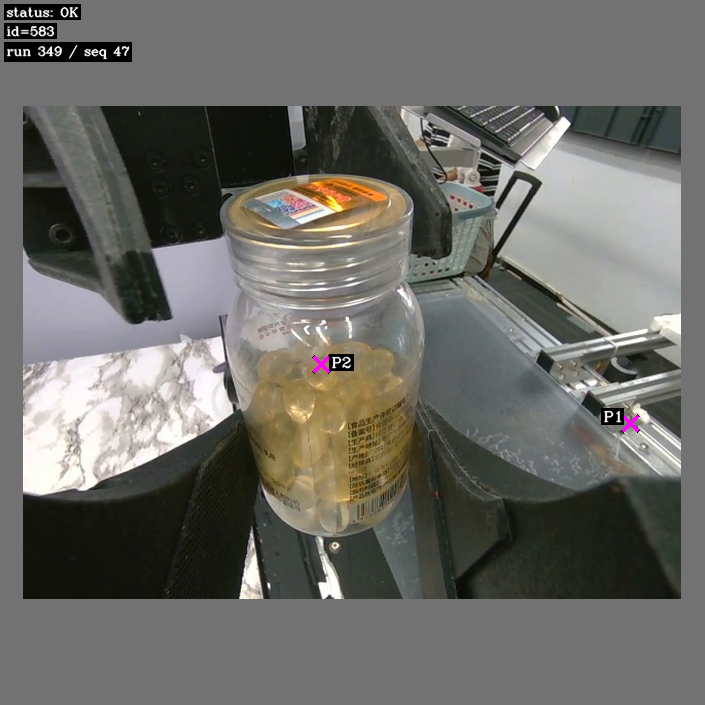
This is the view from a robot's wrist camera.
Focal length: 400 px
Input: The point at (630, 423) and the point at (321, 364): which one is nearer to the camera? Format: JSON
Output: {"answer": "point at (321, 364)"}
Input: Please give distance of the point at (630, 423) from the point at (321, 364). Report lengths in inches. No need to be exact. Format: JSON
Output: {"answer_in": 26}
